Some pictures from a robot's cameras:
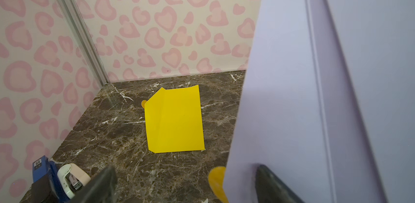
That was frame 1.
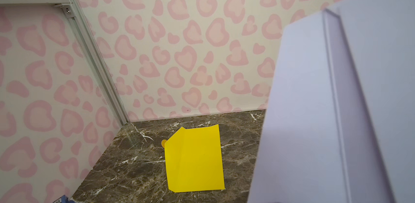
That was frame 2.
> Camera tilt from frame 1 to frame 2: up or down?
up
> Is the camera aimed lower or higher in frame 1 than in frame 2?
lower
